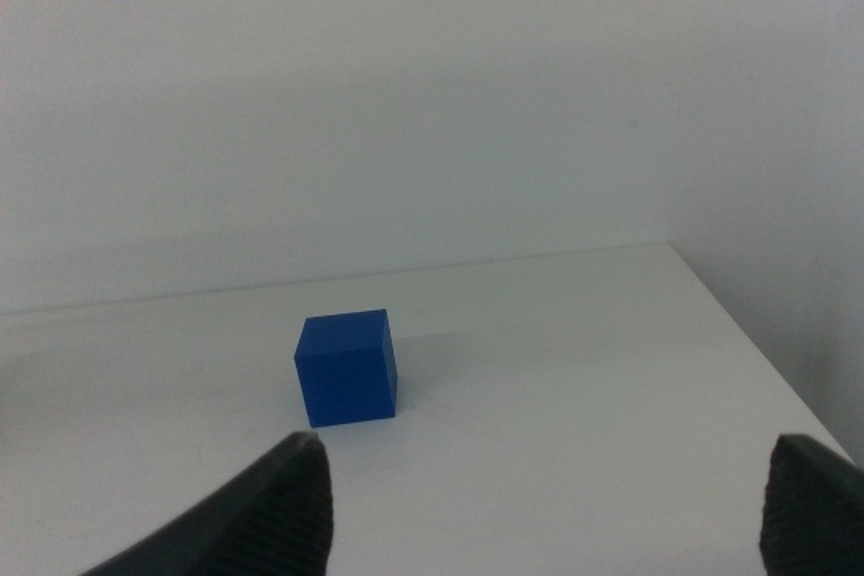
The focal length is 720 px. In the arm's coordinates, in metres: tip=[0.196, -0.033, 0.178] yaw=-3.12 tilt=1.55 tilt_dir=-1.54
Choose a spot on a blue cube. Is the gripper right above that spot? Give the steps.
Blue cube: at (346, 368)
Spot straight below the gripper: below the image
Error right in the image ~ -0.117 m
Error up in the image ~ 0.285 m
Image right, in the arm's axes = (cos(yaw), sin(yaw)) = (cos(-3.12), sin(-3.12)) = (-1.000, -0.022)
Image up, in the arm's axes = (-sin(yaw), cos(yaw)) = (0.022, -1.000)
Move = error right * image right + error up * image up = -0.117 * (-1.000, -0.022) + 0.285 * (0.022, -1.000) = (0.123, -0.282) m
Target = tip + move = (0.196, -0.033) + (0.123, -0.282) = (0.319, -0.315) m
Distance to move = sqrt(0.123**2 + (-0.282)**2) = 0.308 m
Lined up (within 0.02 m)? 0.308 >= 0.02, so no
